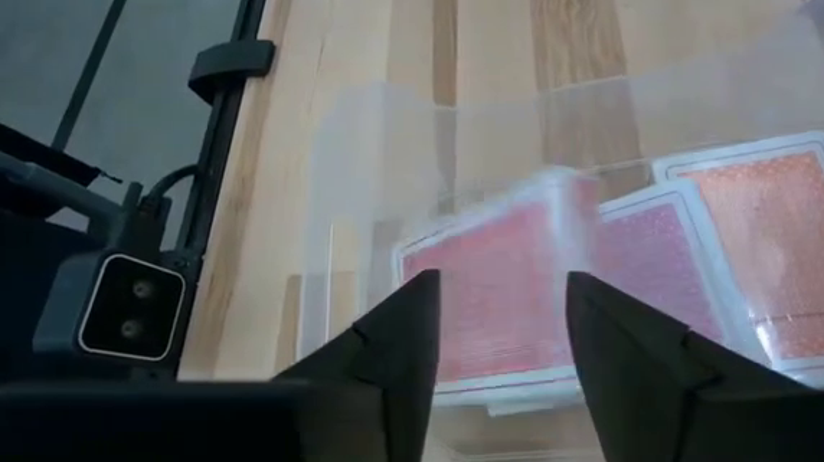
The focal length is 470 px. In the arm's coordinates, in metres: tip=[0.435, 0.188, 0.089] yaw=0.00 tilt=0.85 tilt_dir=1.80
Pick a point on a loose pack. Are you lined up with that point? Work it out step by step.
Loose pack: pixel (496, 287)
Going straight down, the gripper lands at: (531, 331)
Offset right in the picture ≈ -0.011 m
Offset up in the picture ≈ 0.016 m
Picture right, in the arm's axes = (cos(yaw), sin(yaw)) = (cos(0.00), sin(0.00)) = (1.000, 0.000)
Picture up, in the arm's axes = (-sin(yaw), cos(yaw)) = (0.000, 1.000)
Move = offset right × picture right + offset up × picture up = -0.011 × (1.000, 0.000) + 0.016 × (0.000, 1.000) = (-0.011, 0.016) m
Goal = tip + move = (0.435, 0.188) + (-0.011, 0.016) = (0.424, 0.204) m
Distance to move = √((-0.011)² + 0.016²) = 0.019 m
Lined up (within 0.02 m)? 0.019 < 0.02, so yes
